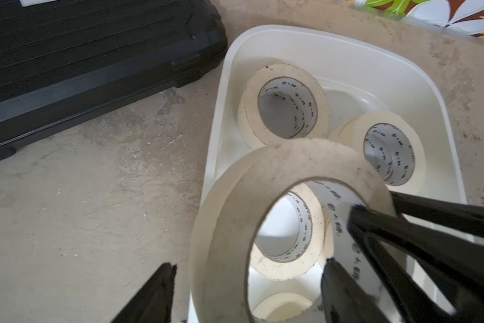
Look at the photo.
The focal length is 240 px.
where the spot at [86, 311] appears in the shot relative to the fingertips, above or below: Below.
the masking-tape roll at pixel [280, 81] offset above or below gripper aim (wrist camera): Up by 12 mm.
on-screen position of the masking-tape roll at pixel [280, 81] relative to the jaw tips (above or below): Above.
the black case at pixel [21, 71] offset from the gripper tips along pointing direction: 179 mm.
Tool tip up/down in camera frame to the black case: Up.
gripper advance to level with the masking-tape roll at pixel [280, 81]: 254 mm.
